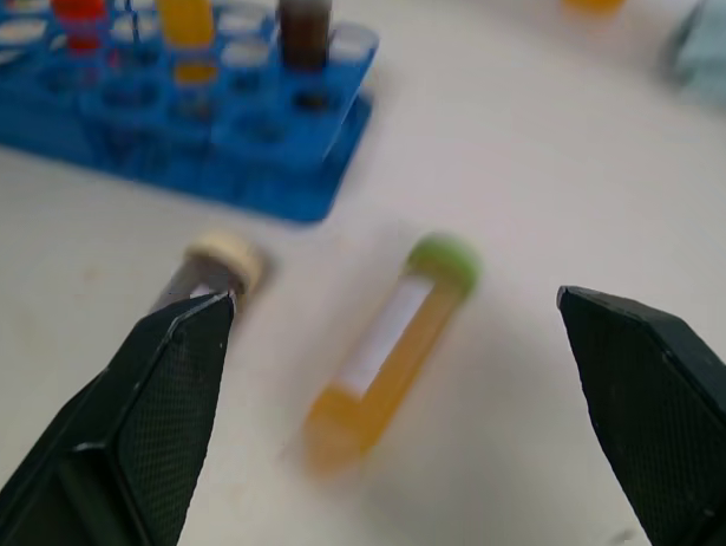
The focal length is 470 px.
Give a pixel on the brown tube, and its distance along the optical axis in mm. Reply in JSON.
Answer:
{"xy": [208, 271], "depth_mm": 208}

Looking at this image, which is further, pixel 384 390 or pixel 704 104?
pixel 704 104

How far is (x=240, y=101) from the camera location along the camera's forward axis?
0.244 m

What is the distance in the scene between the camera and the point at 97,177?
0.858ft

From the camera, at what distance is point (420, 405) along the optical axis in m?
0.193

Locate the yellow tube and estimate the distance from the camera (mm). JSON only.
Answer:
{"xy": [385, 352], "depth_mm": 192}

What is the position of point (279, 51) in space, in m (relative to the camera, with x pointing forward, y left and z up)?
(0.260, 0.047, 0.125)

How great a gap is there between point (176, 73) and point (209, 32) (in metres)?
0.032

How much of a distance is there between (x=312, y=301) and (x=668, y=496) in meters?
0.172

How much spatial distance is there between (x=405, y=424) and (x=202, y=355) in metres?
0.125

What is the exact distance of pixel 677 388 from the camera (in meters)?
0.066

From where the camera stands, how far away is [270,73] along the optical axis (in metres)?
0.258

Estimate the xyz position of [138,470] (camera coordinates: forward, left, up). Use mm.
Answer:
(60, 30, -26)

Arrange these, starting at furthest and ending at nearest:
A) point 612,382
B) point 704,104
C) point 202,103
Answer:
point 704,104
point 202,103
point 612,382

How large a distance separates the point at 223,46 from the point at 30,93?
0.343 ft

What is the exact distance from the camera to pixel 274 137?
23.2 centimetres

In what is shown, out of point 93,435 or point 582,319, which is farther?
point 582,319

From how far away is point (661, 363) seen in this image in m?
0.069

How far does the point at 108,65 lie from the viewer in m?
0.254
